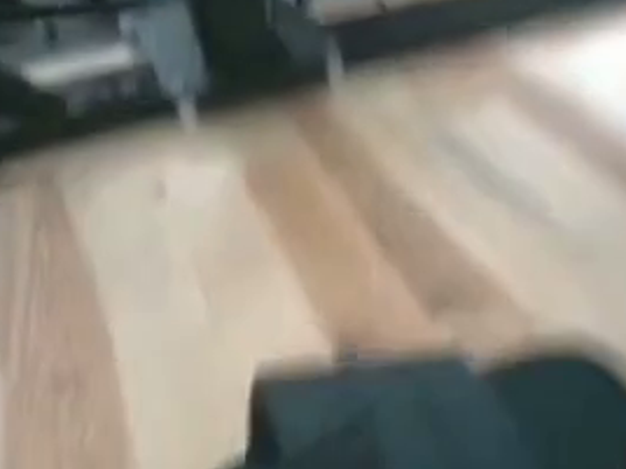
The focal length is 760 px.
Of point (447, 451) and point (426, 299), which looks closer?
point (447, 451)

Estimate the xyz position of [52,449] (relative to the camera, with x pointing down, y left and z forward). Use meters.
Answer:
(0.086, 0.102, 0.314)

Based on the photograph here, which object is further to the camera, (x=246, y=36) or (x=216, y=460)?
(x=246, y=36)

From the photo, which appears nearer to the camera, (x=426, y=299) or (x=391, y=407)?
(x=391, y=407)

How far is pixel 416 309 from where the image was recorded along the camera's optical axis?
0.34 metres

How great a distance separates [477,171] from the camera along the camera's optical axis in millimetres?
445

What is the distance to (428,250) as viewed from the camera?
1.255 feet

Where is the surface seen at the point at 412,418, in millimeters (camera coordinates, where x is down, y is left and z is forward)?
(52, -28, 211)

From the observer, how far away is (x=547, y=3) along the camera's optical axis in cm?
64.9

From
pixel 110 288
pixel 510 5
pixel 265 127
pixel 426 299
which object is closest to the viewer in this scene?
pixel 426 299

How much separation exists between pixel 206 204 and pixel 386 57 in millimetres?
215

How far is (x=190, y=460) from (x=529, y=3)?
51.6 centimetres

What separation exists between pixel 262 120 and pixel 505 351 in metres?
0.31

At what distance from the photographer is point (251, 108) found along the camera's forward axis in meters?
0.58

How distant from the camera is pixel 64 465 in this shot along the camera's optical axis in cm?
30.5

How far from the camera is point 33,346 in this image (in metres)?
0.38

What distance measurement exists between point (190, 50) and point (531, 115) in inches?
9.89

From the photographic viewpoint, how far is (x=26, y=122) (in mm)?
556

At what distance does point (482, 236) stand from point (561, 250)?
0.04 m

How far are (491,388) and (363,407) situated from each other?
43mm

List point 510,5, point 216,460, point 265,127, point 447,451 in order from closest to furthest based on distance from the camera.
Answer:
point 447,451 → point 216,460 → point 265,127 → point 510,5

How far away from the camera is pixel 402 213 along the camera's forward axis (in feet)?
1.37

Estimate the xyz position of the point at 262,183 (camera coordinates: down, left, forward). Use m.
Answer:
(-0.031, 0.029, 0.479)
